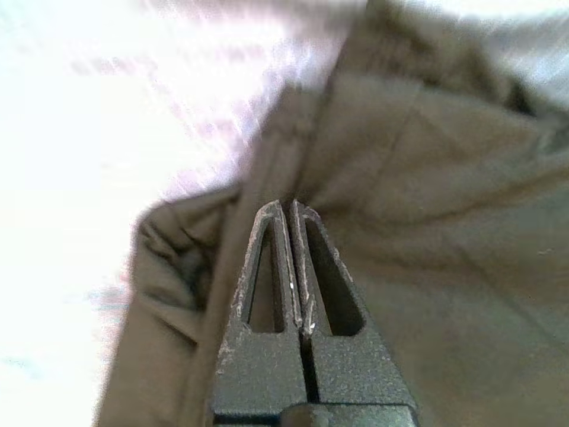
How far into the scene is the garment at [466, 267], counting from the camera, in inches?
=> 5.6 inches
